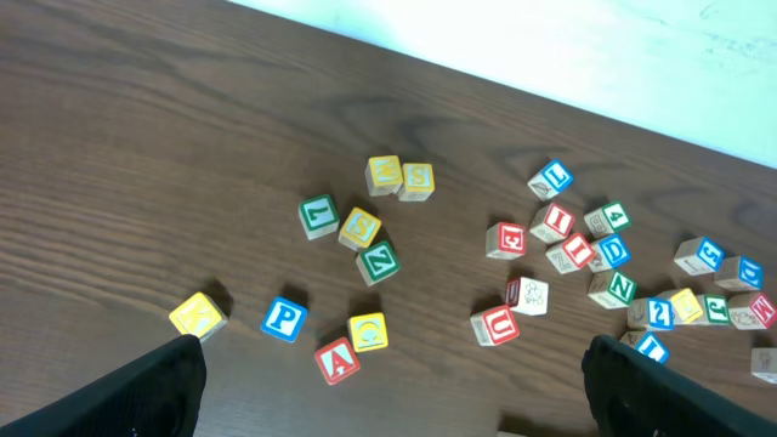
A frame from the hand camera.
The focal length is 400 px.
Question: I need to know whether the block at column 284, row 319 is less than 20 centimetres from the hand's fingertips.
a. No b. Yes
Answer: a

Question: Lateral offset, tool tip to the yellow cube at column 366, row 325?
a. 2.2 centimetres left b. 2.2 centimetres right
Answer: a

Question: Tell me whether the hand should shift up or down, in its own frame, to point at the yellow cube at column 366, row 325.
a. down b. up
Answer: a

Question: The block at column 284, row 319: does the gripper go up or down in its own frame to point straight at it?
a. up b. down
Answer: b

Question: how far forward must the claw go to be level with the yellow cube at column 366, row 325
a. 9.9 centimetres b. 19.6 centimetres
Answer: b

